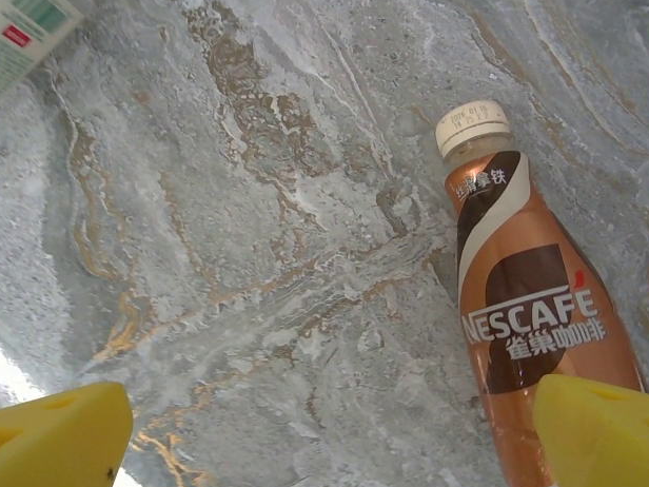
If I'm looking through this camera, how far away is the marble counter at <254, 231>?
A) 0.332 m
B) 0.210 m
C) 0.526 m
B
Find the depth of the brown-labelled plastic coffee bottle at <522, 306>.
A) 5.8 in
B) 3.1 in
A
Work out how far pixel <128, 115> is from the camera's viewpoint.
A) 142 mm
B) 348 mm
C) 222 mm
C
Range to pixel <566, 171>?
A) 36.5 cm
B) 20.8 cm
B
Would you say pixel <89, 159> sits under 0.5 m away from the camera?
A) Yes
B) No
A
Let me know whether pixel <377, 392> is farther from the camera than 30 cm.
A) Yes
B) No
B
